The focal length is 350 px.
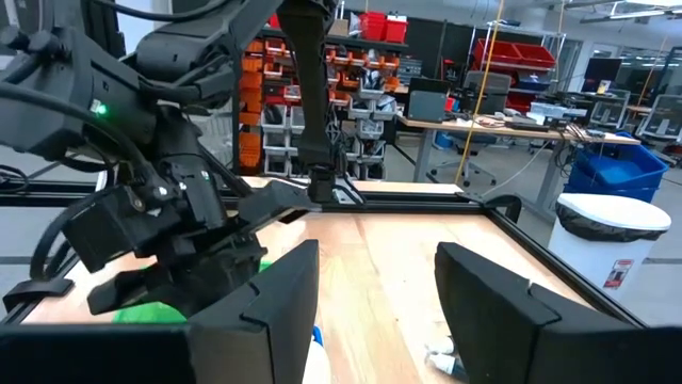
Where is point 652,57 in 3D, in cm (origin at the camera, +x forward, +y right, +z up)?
(486.2, 440.0, 194.5)

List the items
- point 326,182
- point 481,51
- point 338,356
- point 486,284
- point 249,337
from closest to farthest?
point 249,337 → point 486,284 → point 338,356 → point 326,182 → point 481,51

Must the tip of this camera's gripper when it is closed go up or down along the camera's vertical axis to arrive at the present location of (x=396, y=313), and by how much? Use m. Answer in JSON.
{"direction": "down", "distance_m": 0.134}

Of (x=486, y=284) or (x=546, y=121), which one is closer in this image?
(x=486, y=284)

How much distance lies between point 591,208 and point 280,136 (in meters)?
1.789

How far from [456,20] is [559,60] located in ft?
5.543

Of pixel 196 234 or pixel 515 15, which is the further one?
pixel 515 15

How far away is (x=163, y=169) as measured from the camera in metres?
0.241

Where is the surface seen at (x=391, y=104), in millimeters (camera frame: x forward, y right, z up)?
(2232, 313, 582)

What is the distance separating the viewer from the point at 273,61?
84.98 inches

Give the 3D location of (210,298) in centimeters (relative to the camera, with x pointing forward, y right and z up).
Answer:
(24.3, -9.4, -7.4)

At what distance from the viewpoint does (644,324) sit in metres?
0.436

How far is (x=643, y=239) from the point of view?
1477mm

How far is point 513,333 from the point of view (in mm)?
65

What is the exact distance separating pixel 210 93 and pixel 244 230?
0.366 feet

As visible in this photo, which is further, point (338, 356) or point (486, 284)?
point (338, 356)

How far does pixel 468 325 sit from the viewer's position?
3.28 inches

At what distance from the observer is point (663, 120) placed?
5.063 metres

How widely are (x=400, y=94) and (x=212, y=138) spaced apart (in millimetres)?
1566

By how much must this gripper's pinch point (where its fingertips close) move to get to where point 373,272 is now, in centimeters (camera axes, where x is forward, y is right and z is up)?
(40.9, 3.5, -9.9)

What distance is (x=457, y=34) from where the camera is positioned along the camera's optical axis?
464.4 cm

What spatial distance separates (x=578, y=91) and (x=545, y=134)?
11.346 feet

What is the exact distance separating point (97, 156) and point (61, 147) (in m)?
0.023

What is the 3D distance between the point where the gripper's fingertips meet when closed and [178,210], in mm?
172

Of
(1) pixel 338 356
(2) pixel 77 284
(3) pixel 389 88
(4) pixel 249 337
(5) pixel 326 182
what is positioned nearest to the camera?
(4) pixel 249 337

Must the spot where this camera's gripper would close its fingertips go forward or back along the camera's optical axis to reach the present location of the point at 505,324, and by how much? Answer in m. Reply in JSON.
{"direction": "back", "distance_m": 0.042}

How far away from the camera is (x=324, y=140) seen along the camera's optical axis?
0.620m
